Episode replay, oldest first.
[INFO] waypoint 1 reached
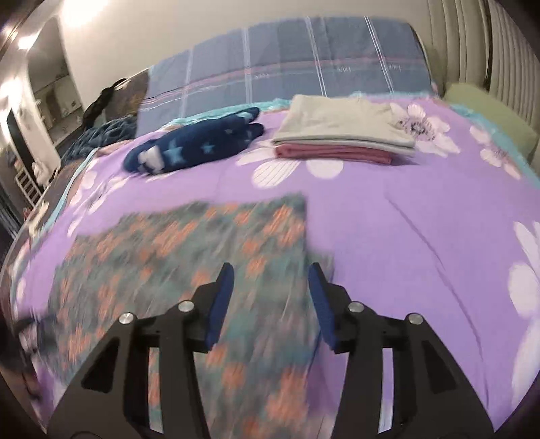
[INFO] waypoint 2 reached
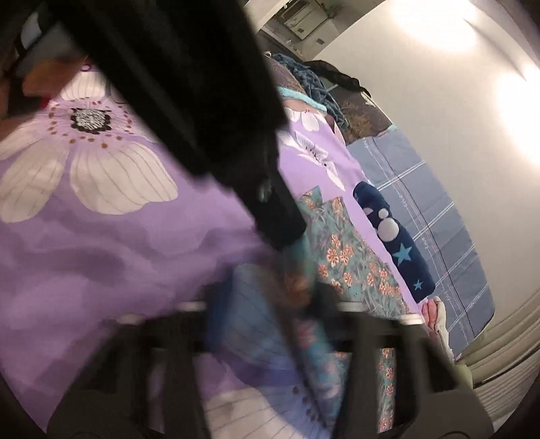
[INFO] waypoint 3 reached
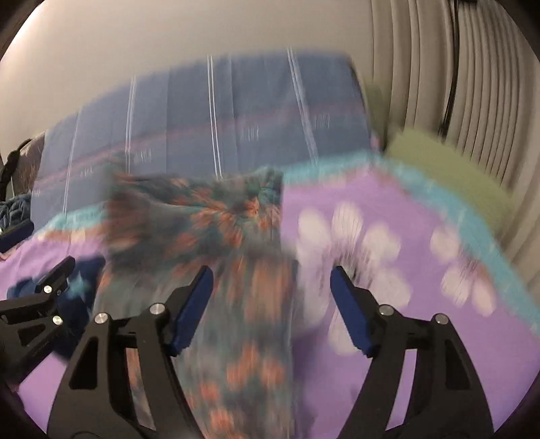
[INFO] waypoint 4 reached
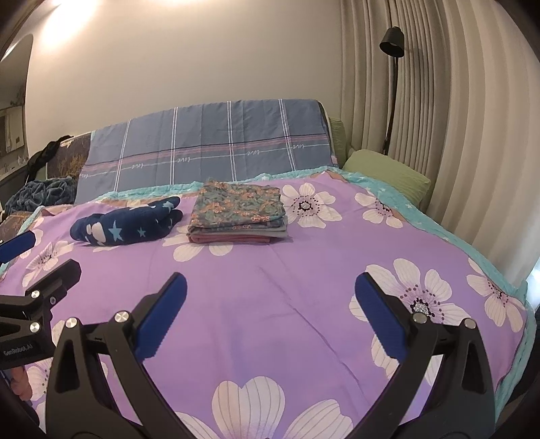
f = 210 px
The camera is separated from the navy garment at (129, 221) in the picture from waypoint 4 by 45 cm.
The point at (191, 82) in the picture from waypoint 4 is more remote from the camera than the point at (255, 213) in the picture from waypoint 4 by 54 cm.
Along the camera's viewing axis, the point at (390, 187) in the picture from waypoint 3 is 45 cm out.
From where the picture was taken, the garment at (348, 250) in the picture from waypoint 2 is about 24 cm away.
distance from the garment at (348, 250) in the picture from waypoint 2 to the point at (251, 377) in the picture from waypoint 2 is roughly 19 cm
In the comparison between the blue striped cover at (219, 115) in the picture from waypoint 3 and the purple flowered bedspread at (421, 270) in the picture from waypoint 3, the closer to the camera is the purple flowered bedspread.
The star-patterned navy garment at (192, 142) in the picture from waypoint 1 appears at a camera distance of 38 cm.
